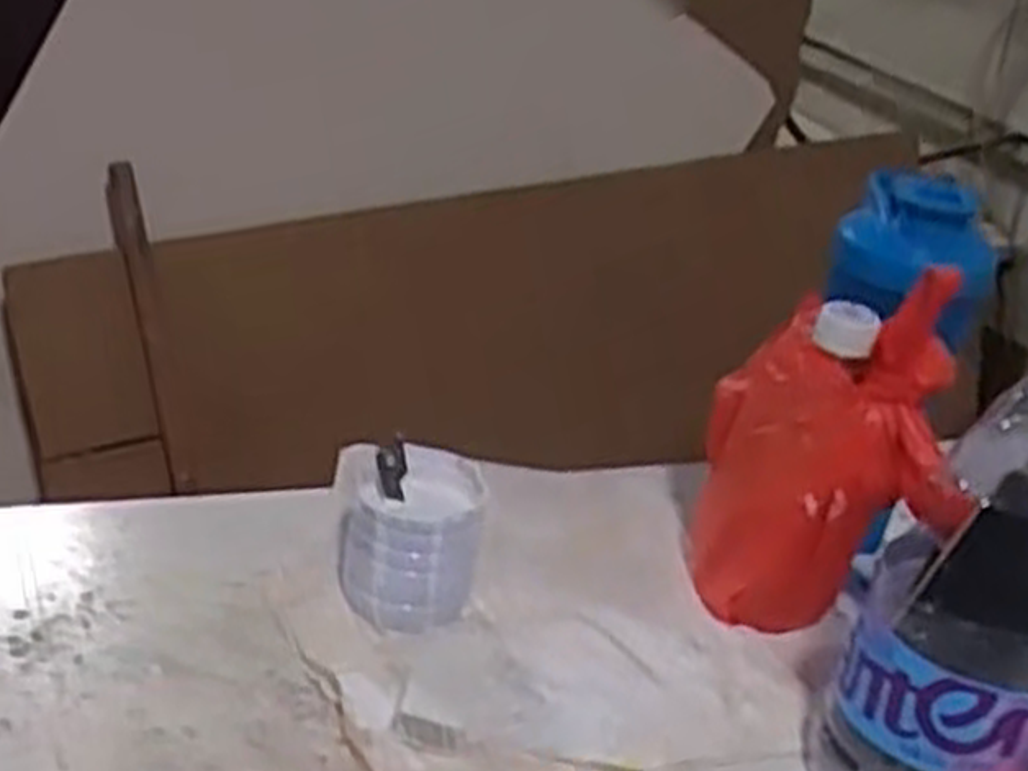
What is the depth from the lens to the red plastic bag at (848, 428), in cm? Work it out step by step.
Edges: (809, 294), (809, 626)
Physical span parallel to the image plane ~ 18.0 cm
Span in pixels = 626 - 294 = 332 px
Focal length ~ 1300 px
Distance from the camera = focal length * physical span / span in pixels = 1300 * 18.0 / 332 = 70.5 cm
